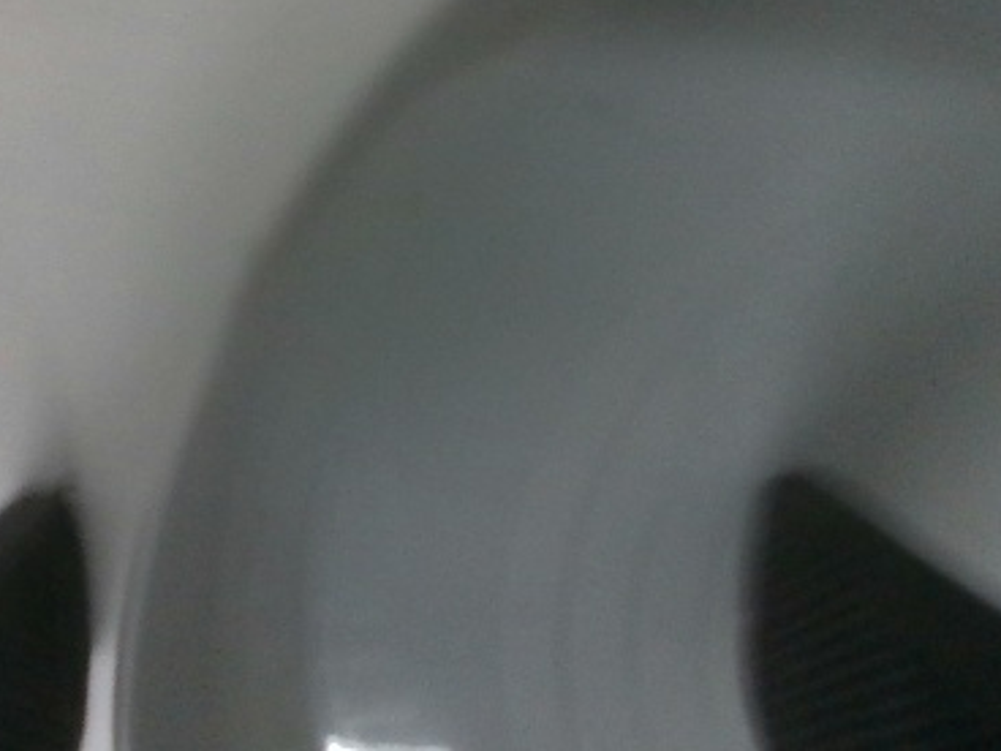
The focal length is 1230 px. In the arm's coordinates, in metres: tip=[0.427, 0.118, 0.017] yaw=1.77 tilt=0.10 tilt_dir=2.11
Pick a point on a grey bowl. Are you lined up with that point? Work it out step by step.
Grey bowl: pixel (727, 262)
Spot straight below the gripper: (418, 536)
Offset right in the image ≈ 0.031 m
Offset up in the image ≈ 0.026 m
Image right, in the arm's axes = (cos(yaw), sin(yaw)) = (cos(1.77), sin(1.77)) = (-0.198, 0.980)
Image up, in the arm's axes = (-sin(yaw), cos(yaw)) = (-0.980, -0.198)
Move = offset right × image right + offset up × image up = 0.031 × (-0.198, 0.980) + 0.026 × (-0.980, -0.198) = (-0.032, 0.025) m
Goal = tip + move = (0.427, 0.118) + (-0.032, 0.025) = (0.395, 0.143) m
Length of the move = √((-0.032)² + 0.025²) = 0.041 m
Lined up (within 0.02 m)? 0.041 ≥ 0.02, so no
